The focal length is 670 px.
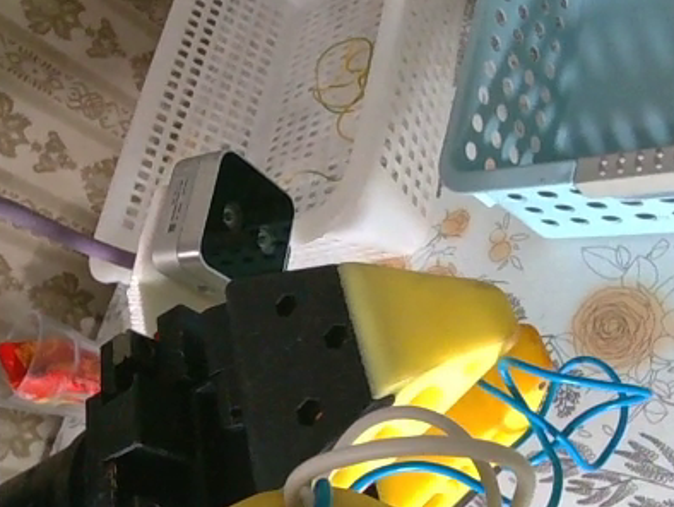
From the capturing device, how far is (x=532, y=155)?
34.7 cm

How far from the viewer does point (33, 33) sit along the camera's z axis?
67.7 centimetres

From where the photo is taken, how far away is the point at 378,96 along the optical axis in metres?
0.32

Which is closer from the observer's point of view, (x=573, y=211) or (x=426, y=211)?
(x=573, y=211)

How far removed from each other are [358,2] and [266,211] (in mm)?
382

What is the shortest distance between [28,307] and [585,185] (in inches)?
23.68

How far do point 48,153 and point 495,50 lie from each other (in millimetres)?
524

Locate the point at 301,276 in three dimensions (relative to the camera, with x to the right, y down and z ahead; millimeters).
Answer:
(-8, 6, 158)

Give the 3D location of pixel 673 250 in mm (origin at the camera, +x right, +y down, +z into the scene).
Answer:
(148, -1, 303)

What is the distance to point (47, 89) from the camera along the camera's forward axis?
0.69 m

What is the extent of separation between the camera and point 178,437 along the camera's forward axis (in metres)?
0.16

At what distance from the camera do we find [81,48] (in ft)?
2.34

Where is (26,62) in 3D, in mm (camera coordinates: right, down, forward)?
(-320, -197, 673)

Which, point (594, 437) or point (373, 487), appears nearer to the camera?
point (373, 487)

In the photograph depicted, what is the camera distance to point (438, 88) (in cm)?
40.5

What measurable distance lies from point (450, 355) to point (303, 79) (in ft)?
1.51

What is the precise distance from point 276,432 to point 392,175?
0.23 meters

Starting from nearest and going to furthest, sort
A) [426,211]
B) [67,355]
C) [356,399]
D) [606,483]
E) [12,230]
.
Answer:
[356,399] < [606,483] < [426,211] < [67,355] < [12,230]

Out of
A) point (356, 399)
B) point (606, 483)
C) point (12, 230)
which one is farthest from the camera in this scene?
point (12, 230)

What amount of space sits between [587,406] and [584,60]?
0.19 meters

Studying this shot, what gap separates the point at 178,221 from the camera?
213mm

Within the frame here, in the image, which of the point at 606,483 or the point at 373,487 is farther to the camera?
the point at 606,483

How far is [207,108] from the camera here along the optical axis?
21.84 inches
